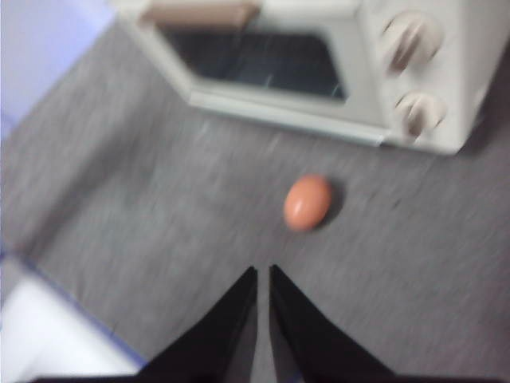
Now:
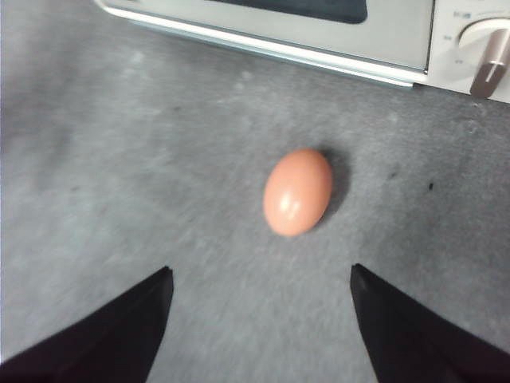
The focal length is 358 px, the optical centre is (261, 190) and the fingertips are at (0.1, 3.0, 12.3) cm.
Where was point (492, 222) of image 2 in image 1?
[438, 223]
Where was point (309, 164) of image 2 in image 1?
[315, 188]
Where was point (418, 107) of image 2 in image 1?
[389, 158]
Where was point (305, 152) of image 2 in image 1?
[313, 181]
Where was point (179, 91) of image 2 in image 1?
[231, 149]
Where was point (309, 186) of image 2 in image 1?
[314, 199]
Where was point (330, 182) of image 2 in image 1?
[329, 196]
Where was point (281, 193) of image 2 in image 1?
[295, 203]
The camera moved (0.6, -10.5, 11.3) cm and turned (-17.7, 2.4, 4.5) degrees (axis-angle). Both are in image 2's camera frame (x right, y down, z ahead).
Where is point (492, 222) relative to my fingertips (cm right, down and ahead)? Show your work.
Same point in image 1: (438, 223)
Lens distortion: small
With the camera's turn undone = (438, 223) rotated by (17.7, -2.4, -4.5) degrees = (421, 98)
Disparity in y = 98 - 222 = -124 px
Pixels from centre = 98 - 190 = -92 px
Depth = (focal length * move down - pixels from centre * move ahead) / disparity = (358 * (-10.5) - (-92) * 11.3) / (-124) = (-3759 - (-1039.6)) / (-124) = -2719.4 / (-124) = 21.9 cm
Right of the camera = (x - centre x) * depth / focal length = (492 - 261) * 21.9 / 358 = 14.1 cm
Down from the camera = (y - centre y) * depth / focal length = (222 - 190) * 21.9 / 358 = 2.0 cm
From the fingertips = (right, down, depth) - fingertips = (14.1, 2.0, 21.9) - (0.1, 3.0, 12.3) = (14.0, -1.0, 9.6) cm
Between the fingers? no
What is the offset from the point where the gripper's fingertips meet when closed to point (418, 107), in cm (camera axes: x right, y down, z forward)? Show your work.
Same point in image 1: (389, 158)
Lens distortion: small
With the camera's turn undone = (389, 158) rotated by (17.7, -2.4, -4.5) degrees = (375, 30)
Disparity in y = 30 - 107 = -77 px
Pixels from centre = 30 - 190 = -160 px
Depth = (focal length * move down - pixels from centre * move ahead) / disparity = (358 * (-10.5) - (-160) * 11.3) / (-77) = (-3759 - (-1808)) / (-77) = -1951 / (-77) = 25.3 cm
Right of the camera = (x - centre x) * depth / focal length = (418 - 261) * 25.3 / 358 = 11.1 cm
Down from the camera = (y - centre y) * depth / focal length = (107 - 190) * 25.3 / 358 = -5.9 cm
From the fingertips = (right, down, depth) - fingertips = (11.1, -5.9, 25.3) - (0.1, 3.0, 12.3) = (11.0, -8.9, 13.0) cm
Between the fingers? no
